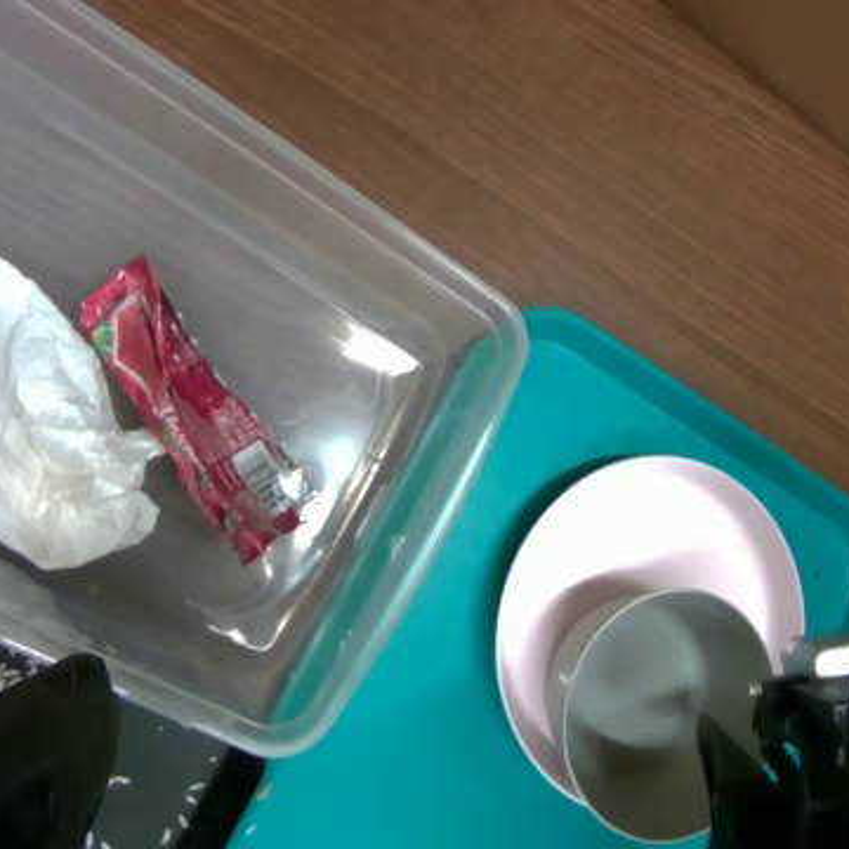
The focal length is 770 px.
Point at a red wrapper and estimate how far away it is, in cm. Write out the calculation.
Position in the image: (251, 491)
Endpoints: (102, 288), (281, 531)
Apparent span = sqrt((281 - 102)**2 + (531 - 288)**2) = 302 px
True span ~ 12.8 cm
Distance from the camera = focal length * true span / apparent span = 770 * 12.8 / 302 = 32.6 cm
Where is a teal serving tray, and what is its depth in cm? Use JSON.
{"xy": [418, 777], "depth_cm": 37.2}
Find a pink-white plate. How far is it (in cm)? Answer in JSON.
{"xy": [654, 529], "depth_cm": 42.0}
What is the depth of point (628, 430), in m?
0.423
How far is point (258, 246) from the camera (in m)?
0.359
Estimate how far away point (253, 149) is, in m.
0.267
